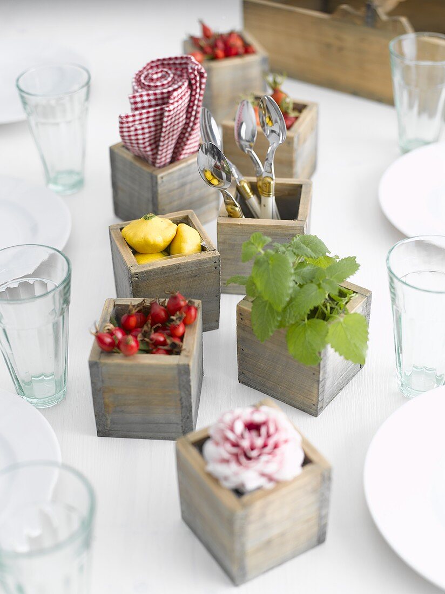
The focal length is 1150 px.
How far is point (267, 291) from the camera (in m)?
0.89
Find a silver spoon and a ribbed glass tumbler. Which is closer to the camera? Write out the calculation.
Silver spoon: pixel (274, 140), depth ~ 106.6 cm
Ribbed glass tumbler: pixel (58, 120), depth ~ 120.3 cm
Compare the depths: 106.6 < 120.3
Closer to the camera: silver spoon
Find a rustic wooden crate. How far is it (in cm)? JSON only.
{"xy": [253, 512], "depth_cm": 80.1}
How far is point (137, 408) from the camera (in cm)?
91.8
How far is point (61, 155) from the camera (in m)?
1.23
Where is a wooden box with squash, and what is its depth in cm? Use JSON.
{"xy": [167, 260], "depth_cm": 99.7}
